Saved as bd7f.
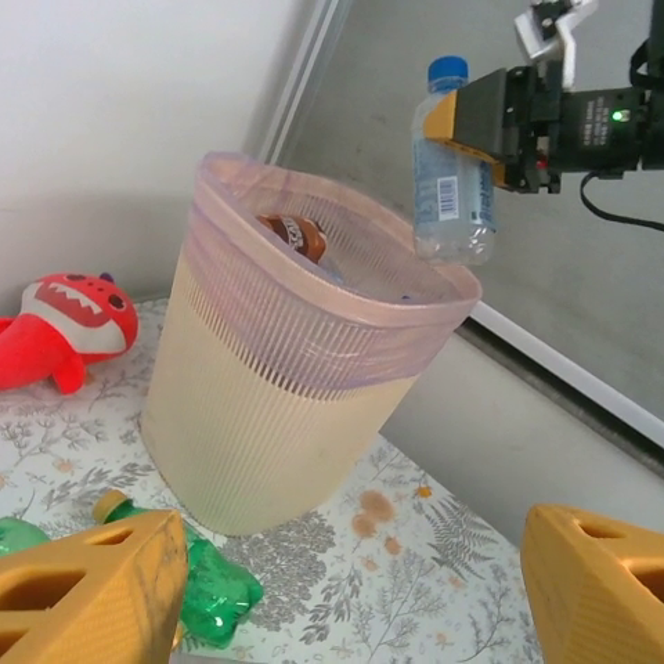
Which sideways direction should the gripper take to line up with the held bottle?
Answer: right
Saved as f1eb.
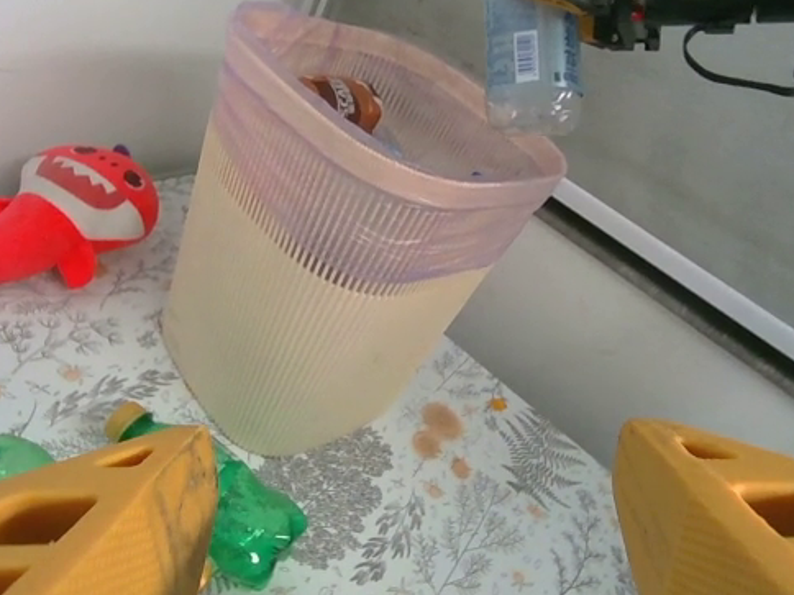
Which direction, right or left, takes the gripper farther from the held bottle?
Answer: left
